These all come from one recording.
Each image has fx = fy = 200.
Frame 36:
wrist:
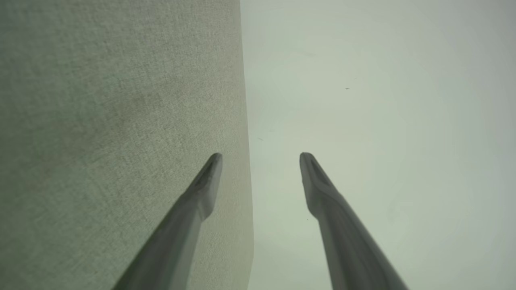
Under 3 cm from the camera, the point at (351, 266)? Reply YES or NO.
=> NO
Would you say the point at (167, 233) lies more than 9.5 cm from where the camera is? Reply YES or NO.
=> NO
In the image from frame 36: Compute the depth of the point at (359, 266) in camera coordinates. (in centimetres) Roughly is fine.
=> 5
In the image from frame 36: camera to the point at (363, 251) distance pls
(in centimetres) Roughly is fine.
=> 6
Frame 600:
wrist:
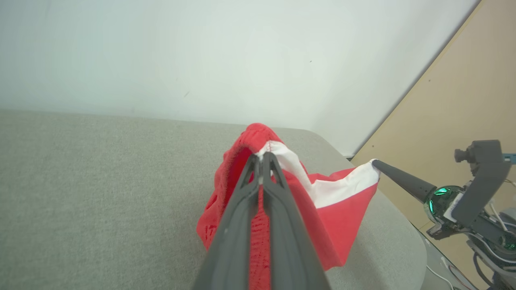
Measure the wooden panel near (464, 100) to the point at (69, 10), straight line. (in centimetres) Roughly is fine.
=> 159
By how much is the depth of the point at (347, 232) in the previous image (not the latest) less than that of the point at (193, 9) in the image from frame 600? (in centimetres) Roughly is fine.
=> 37
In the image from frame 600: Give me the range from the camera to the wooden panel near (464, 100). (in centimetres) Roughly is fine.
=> 100
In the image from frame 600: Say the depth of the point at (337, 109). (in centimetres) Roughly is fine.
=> 96
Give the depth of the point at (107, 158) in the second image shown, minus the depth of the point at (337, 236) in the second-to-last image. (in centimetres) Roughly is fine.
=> 20
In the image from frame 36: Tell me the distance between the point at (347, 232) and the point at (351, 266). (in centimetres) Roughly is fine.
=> 1
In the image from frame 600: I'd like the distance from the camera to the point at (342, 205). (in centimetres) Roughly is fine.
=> 25
